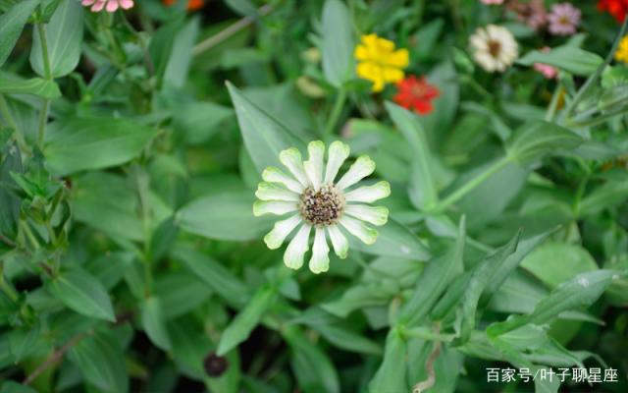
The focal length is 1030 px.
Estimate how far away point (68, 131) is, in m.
0.502
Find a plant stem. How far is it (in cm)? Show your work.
Pixel: (48, 78)
Edges: (42, 149), (44, 25)
Size in pixels = √((44 − 42)² + (149 − 25)²) = 124 px
True size ≈ 5.7 cm
Depth = focal length × true size / size in pixels = 1030 × 5.7 / 124 = 47.3 cm
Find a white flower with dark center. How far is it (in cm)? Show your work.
Pixel: (320, 203)
Edges: (255, 215), (390, 185)
Size in pixels = √((390 − 255)² + (215 − 185)²) = 138 px
True size ≈ 5.8 cm
Depth = focal length × true size / size in pixels = 1030 × 5.8 / 138 = 43.3 cm
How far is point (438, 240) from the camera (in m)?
0.535
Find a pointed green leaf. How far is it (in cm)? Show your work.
Pixel: (93, 143)
Edges: (43, 150), (156, 133)
Size in pixels = √((156 − 43)² + (150 − 133)²) = 114 px
True size ≈ 5.6 cm
Depth = focal length × true size / size in pixels = 1030 × 5.6 / 114 = 50.6 cm
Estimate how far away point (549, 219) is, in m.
0.576
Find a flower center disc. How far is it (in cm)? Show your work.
Pixel: (322, 205)
Edges: (299, 208), (343, 202)
Size in pixels = √((343 − 299)² + (208 − 202)²) = 44 px
True size ≈ 1.9 cm
Depth = focal length × true size / size in pixels = 1030 × 1.9 / 44 = 44.5 cm
